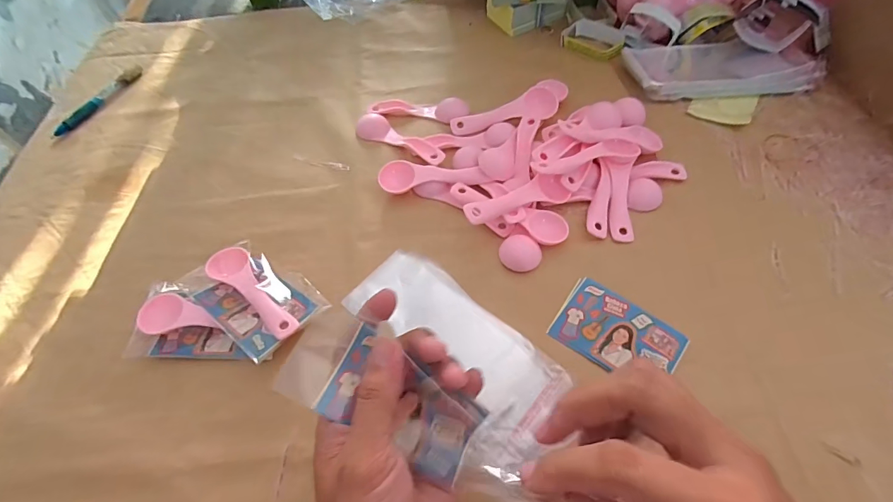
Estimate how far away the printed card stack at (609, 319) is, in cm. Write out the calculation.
Edges: (564, 302), (675, 370)
Physical size across the view ≈ 10.1 cm
Size in the image = √((675 − 564)² + (370 − 302)²) = 130 px
Focal length ≈ 430 px
Depth = focal length × physical size ÷ size in the image = 430 × 10.1 ÷ 130 = 33.4 cm
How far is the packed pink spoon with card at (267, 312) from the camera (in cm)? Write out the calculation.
Edges: (214, 253), (293, 334)
Physical size across the view ≈ 9.5 cm
Size in the image = √((293 − 214)² + (334 − 253)²) = 113 px
Depth = focal length × physical size ÷ size in the image = 430 × 9.5 ÷ 113 = 36.2 cm
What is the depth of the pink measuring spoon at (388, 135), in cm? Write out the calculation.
Edges: (357, 122), (445, 155)
Physical size across the view ≈ 9.8 cm
Size in the image = √((445 − 357)² + (155 − 122)²) = 94 px
Depth = focal length × physical size ÷ size in the image = 430 × 9.8 ÷ 94 = 44.8 cm
